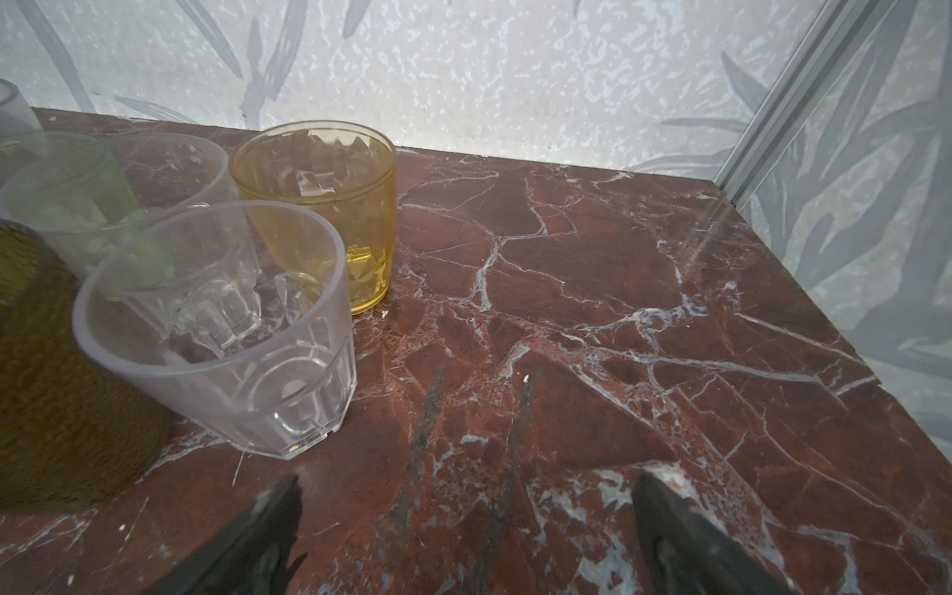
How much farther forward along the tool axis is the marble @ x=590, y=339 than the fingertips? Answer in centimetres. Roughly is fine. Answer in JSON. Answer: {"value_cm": 13}
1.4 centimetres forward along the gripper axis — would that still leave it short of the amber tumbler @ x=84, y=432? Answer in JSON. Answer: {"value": true}
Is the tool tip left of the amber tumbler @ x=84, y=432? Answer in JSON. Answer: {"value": false}
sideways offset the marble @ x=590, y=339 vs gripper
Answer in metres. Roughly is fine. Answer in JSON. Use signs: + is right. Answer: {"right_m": 0.09}
